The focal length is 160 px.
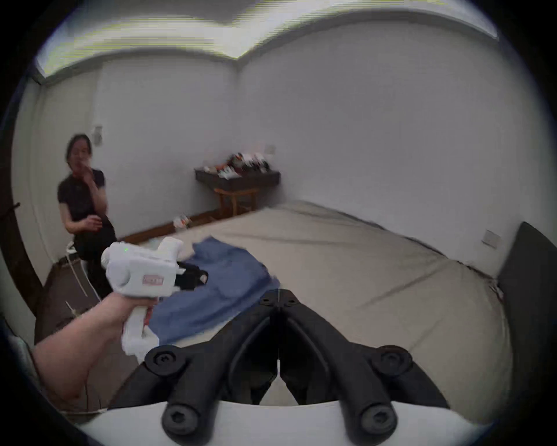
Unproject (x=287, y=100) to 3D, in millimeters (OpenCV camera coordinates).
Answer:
(90, -1220, 1343)

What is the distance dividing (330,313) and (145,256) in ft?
1.694

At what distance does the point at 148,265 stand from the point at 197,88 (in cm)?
231.5

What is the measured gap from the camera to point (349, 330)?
1.315 feet

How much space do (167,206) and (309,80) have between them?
2.099 m

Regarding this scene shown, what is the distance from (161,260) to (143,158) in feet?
6.463

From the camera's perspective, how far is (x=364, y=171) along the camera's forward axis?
1096 mm

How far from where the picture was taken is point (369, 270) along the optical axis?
0.660m

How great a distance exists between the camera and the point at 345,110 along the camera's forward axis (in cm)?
102.6

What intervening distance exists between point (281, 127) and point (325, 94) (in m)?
0.562

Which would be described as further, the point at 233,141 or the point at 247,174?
the point at 233,141

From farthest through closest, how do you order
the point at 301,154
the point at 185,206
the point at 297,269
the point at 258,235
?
the point at 185,206
the point at 301,154
the point at 258,235
the point at 297,269

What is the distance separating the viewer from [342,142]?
3.747 ft

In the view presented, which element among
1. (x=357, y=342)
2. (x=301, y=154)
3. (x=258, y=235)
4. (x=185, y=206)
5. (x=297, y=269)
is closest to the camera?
(x=357, y=342)

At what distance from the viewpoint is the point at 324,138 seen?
123.8cm

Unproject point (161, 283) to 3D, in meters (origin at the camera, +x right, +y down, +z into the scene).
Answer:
(-0.190, 0.097, 0.213)

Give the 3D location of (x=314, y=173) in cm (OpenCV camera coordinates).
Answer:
(32.4, -44.6, 140.7)

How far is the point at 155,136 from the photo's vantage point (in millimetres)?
1387

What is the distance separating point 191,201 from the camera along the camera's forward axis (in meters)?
1.964

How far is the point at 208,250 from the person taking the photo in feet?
2.329

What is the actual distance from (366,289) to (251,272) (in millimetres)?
458

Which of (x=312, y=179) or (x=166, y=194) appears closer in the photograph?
(x=312, y=179)

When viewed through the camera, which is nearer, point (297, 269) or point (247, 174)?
point (297, 269)
